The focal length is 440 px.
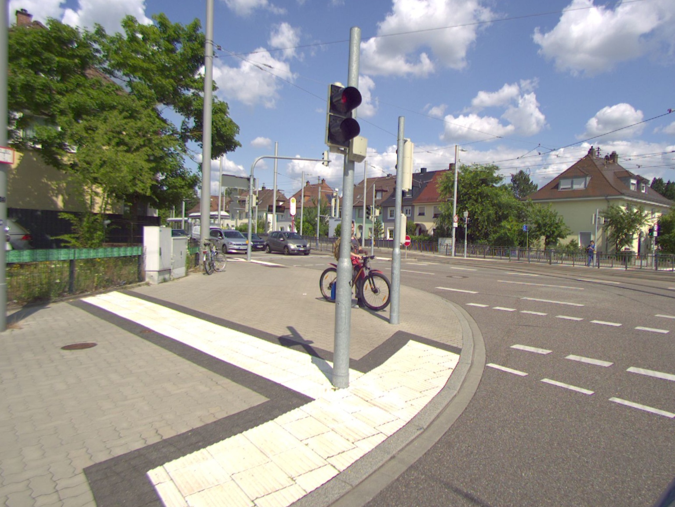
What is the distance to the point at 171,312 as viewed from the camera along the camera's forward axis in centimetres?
751

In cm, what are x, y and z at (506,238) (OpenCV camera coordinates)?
(1715, -149, 4350)

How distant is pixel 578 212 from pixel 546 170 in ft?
74.5

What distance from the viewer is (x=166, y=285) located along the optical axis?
35.4 feet

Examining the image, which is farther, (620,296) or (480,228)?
(480,228)

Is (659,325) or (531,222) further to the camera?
(531,222)

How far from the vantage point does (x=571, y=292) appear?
12.1m

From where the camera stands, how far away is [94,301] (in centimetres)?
823

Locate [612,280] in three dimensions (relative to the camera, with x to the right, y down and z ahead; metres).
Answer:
(9.88, 0.94, 15.36)

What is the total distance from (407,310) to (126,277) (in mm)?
6669

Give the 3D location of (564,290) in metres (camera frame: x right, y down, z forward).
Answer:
(6.55, 1.02, 12.38)

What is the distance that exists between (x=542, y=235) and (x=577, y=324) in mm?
42866

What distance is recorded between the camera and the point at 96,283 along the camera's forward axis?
373 inches

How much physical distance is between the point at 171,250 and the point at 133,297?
128 inches

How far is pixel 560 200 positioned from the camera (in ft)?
147

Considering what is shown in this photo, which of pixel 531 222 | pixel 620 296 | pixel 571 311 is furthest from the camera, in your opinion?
pixel 531 222

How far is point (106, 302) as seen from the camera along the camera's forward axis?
8210 millimetres

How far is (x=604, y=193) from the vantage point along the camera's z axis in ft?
133

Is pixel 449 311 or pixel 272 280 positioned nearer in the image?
pixel 449 311

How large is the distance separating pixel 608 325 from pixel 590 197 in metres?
40.5

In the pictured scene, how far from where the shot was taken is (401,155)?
7.44 metres

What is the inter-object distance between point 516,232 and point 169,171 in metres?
35.7

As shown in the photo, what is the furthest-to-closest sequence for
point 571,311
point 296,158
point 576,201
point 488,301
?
point 576,201 > point 296,158 > point 488,301 > point 571,311
